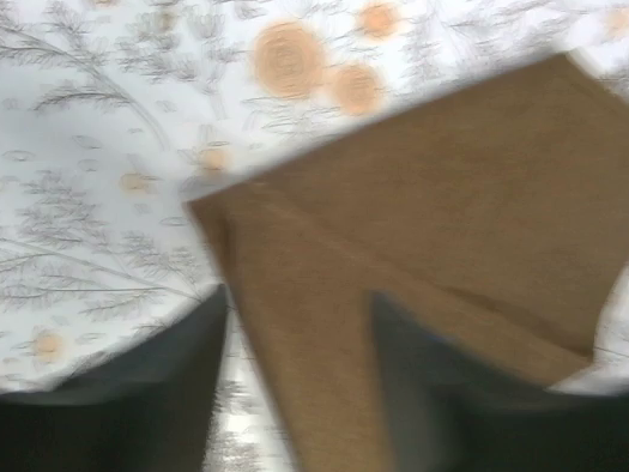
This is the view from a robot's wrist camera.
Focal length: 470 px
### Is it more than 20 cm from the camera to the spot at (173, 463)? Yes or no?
no

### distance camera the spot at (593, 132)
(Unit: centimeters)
31 cm

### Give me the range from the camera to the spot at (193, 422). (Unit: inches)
4 in

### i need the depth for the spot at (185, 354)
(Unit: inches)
4 in

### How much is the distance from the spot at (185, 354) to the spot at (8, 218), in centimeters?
18 cm

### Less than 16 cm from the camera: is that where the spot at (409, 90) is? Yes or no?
no

